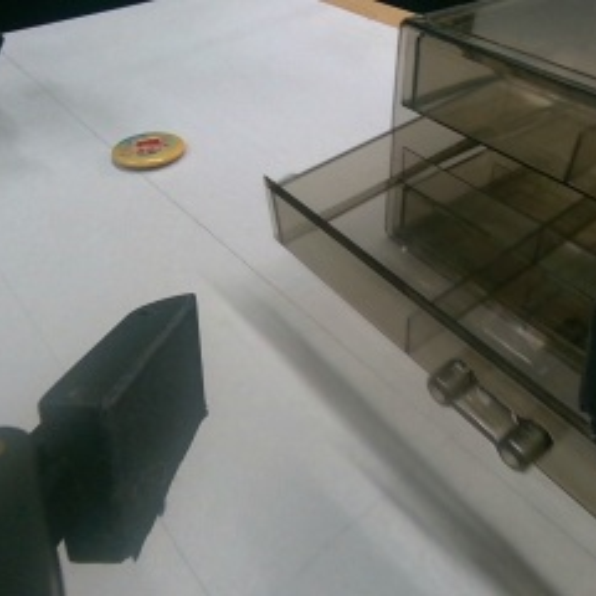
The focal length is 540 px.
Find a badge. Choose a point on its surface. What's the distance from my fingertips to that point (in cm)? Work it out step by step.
Where the fingertips would meet: at (386, 328), depth ≈ 11.2 cm
Badge: at (150, 150), depth ≈ 32.7 cm
Forward = object depth - fingertip depth = 32.7 - 11.2 = 21.5 cm
Right of the fingertips ≈ -12.7 cm
Down from the fingertips ≈ -9.6 cm
Straight-line distance = √(forward² + right² + down²) = √(21.5² + (-12.7)² + (-9.6)²) = 26.8 cm
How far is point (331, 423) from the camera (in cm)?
19.7
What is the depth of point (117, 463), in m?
0.07
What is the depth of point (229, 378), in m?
0.21
